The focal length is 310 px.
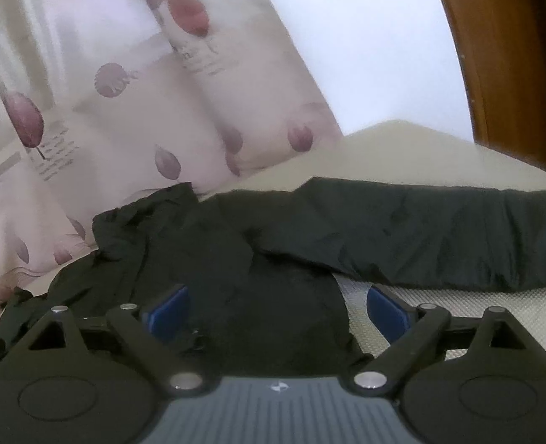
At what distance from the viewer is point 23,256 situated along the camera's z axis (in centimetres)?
62.1

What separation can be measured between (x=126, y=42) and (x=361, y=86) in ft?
1.648

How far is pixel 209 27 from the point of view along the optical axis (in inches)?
20.31

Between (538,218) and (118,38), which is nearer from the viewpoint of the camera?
(538,218)

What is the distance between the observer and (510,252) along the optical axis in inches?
8.40

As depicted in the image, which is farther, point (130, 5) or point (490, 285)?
point (130, 5)

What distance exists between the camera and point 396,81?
2.040 ft

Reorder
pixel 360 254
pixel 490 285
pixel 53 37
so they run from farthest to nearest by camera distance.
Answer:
pixel 53 37, pixel 360 254, pixel 490 285

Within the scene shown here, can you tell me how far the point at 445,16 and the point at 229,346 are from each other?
0.825 m

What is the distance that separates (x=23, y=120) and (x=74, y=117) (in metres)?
0.146

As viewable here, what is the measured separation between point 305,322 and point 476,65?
80.3 centimetres

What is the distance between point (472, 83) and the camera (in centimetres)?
64.7

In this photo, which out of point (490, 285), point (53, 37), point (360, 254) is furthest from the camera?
point (53, 37)

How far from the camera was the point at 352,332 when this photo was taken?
0.235 metres

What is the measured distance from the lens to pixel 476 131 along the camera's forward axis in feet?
2.313

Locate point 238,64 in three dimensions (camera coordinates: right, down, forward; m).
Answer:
(-0.070, -0.307, 0.559)

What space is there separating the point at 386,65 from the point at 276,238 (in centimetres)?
52.1

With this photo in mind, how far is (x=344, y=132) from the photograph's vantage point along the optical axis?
663mm

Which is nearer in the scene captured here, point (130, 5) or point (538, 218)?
point (538, 218)

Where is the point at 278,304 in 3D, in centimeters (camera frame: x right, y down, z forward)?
(0.4, 7.4, 27.9)

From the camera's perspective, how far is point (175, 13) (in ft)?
1.626

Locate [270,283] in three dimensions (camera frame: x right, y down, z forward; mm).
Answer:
(-3, 61, 309)

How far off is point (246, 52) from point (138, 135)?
0.272 m
